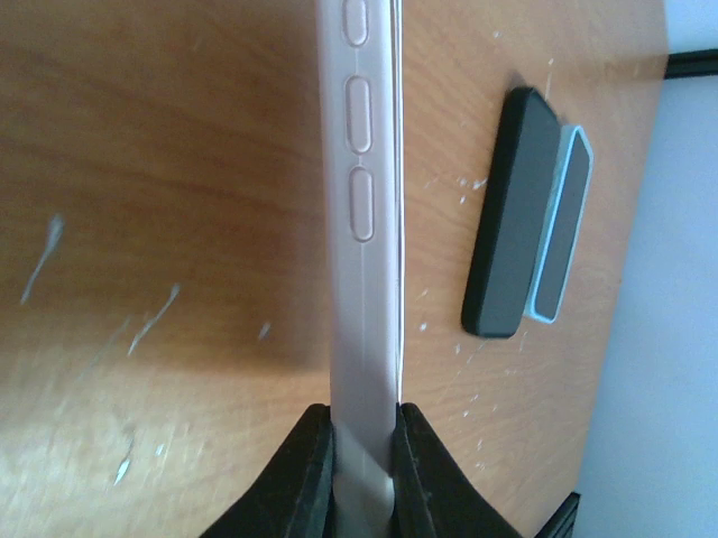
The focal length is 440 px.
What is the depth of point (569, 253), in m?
0.37
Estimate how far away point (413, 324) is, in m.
0.22
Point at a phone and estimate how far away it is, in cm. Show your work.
Position in the image: (519, 184)
Opposite edges: (488, 338), (538, 93)
Size in pixels = √((538 − 488)² + (338 − 93)²) = 250 px
Real size ≈ 14.9 cm
Distance from the camera = focal length × real size ÷ size in pixels = 440 × 14.9 ÷ 250 = 26.2 cm
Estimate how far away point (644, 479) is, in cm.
66.9
